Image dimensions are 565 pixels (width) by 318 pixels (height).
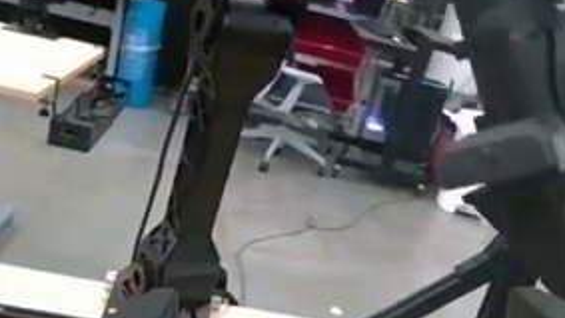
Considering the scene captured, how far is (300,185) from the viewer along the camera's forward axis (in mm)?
3970

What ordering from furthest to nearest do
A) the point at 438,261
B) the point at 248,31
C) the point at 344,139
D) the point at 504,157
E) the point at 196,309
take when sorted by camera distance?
the point at 344,139, the point at 438,261, the point at 196,309, the point at 248,31, the point at 504,157

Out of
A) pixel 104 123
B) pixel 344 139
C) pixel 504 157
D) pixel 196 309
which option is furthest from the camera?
pixel 344 139

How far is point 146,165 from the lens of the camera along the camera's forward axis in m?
3.71

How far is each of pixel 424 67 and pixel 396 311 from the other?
3650 mm

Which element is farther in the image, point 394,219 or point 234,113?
point 394,219

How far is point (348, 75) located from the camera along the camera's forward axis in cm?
460.5

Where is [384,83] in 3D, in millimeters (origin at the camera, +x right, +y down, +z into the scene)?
(670, -491, 4285)

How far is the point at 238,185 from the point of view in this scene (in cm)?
373.8

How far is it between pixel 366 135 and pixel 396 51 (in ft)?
2.07

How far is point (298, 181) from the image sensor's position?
403.4 cm

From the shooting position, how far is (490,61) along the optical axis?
33.9 cm

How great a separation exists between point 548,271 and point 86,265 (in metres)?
2.46

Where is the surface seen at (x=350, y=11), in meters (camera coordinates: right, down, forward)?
(0.467, -1.002, 4.506)

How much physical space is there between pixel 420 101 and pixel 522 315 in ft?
13.94

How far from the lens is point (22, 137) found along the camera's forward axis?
3.60m

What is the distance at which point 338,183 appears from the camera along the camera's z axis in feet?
13.67

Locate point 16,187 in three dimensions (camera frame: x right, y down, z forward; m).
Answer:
(-1.248, 0.135, 3.049)

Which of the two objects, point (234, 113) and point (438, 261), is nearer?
point (234, 113)

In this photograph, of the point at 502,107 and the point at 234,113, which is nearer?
the point at 502,107

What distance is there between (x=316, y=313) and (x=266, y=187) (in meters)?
1.28

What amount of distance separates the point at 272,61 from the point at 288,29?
3.0 centimetres

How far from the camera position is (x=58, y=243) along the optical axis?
2.67m
